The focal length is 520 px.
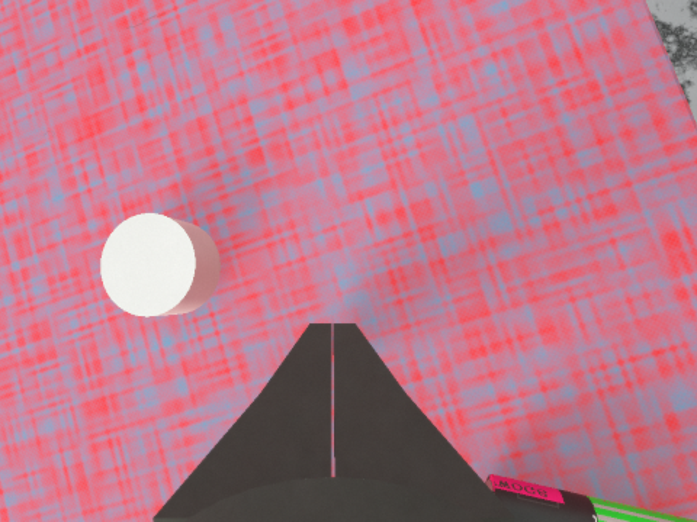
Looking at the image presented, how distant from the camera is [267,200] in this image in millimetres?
184

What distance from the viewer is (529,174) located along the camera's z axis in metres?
0.170

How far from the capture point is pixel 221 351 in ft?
0.600

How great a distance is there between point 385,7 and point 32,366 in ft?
0.611

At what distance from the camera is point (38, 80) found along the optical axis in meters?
0.202

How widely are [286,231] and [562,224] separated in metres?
0.091

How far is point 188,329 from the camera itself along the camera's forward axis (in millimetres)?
186

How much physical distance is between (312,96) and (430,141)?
45mm

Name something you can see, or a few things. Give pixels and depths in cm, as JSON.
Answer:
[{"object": "cylinder", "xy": [159, 266], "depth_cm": 16.7}]

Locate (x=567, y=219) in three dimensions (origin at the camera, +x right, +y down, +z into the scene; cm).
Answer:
(6.9, -1.3, 16.8)

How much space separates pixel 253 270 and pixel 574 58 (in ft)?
0.418

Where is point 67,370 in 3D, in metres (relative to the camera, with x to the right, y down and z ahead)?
(-0.106, 0.041, 0.192)

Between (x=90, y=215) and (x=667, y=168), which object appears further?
(x=90, y=215)

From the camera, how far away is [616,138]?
16.7cm

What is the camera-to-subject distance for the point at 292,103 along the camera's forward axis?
0.606ft

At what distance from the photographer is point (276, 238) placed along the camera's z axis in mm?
182

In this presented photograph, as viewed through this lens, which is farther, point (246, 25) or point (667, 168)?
point (246, 25)
